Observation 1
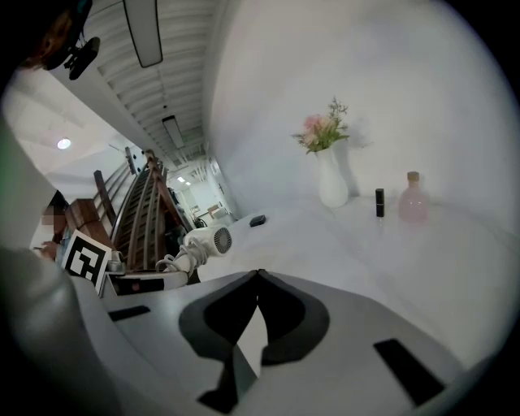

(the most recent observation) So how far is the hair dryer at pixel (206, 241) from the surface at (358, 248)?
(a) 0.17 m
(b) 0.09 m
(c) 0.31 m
c
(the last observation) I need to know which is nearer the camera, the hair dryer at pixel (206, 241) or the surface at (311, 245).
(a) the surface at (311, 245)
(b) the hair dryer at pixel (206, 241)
b
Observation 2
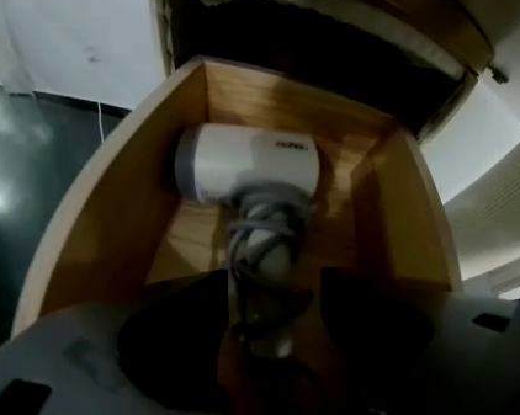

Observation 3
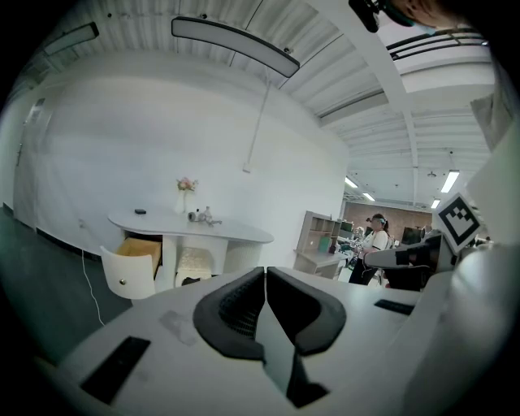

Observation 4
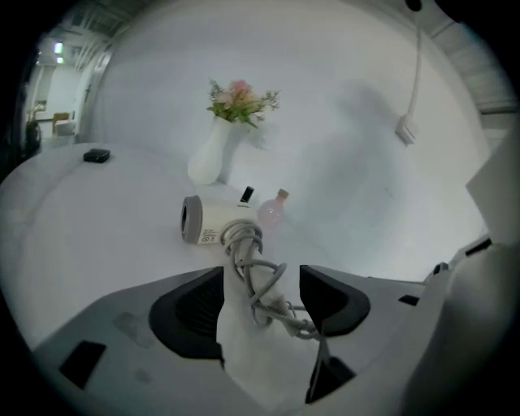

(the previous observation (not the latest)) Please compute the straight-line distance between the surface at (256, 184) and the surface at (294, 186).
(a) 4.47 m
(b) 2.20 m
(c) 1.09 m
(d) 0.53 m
d
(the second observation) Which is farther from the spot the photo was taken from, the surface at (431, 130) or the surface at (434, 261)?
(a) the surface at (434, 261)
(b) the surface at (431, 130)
b
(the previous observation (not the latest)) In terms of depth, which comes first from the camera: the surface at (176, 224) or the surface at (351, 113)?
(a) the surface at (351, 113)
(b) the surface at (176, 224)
b
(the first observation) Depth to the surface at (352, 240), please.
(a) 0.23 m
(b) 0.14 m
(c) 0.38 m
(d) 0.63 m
a
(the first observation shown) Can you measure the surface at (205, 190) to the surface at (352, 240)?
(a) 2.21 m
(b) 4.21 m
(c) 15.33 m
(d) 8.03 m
b
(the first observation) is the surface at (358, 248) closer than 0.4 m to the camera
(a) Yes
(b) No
a
